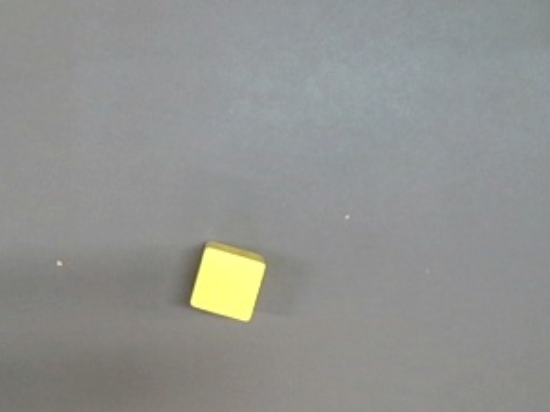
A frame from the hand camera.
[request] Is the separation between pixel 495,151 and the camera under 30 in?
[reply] yes
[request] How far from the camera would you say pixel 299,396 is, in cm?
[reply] The camera is 61.1 cm from pixel 299,396.
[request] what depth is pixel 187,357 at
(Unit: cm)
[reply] 60.3 cm or so.
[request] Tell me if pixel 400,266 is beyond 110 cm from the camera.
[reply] no
